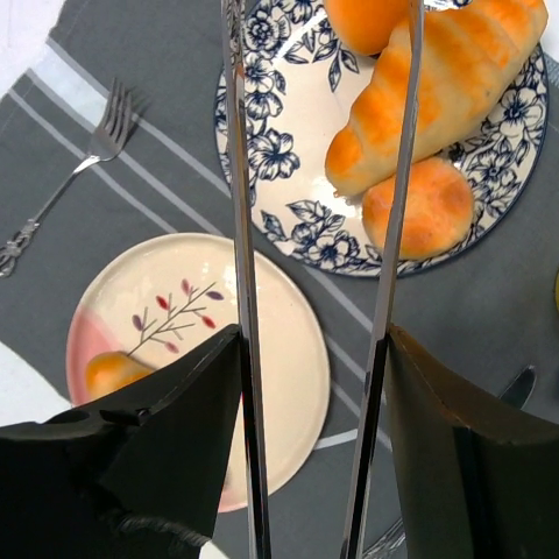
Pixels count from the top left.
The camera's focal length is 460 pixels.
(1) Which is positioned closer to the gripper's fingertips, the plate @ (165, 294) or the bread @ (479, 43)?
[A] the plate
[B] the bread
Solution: B
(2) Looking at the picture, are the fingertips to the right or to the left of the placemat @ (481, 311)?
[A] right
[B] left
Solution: B
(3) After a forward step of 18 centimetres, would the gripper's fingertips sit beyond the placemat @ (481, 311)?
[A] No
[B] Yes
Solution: B
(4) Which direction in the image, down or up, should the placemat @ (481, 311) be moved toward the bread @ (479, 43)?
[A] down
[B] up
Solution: B
